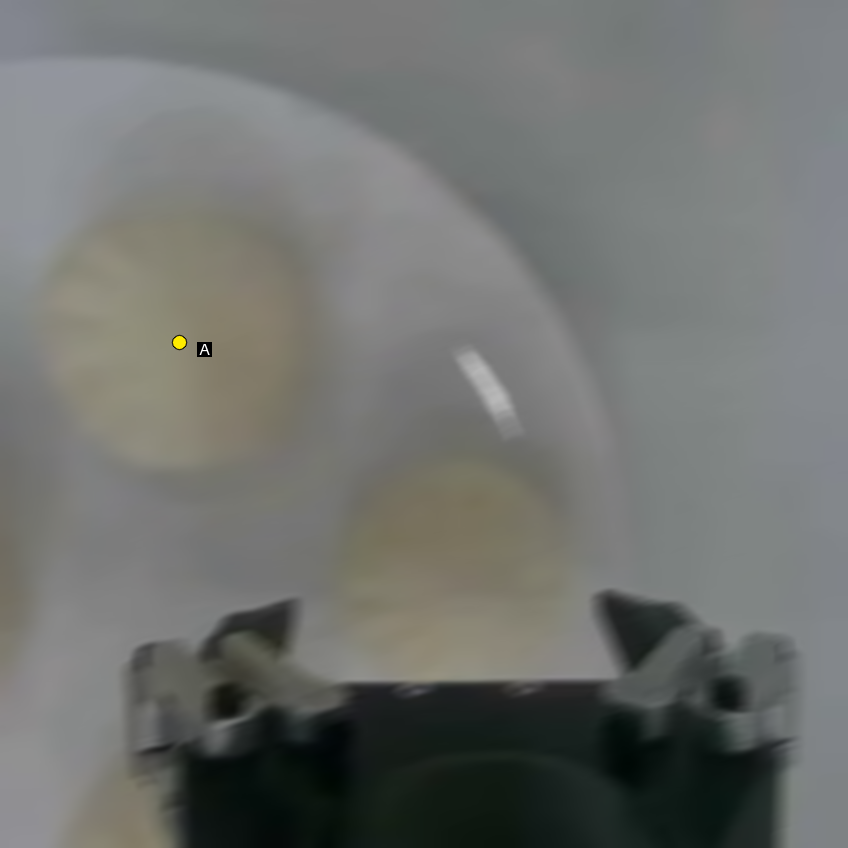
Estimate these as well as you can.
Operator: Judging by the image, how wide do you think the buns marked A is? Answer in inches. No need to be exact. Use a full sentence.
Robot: In reality, the buns marked A is 3 in wide.
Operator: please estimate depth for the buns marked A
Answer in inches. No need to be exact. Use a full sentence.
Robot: The buns marked A appears at a camera distance of 10 in.
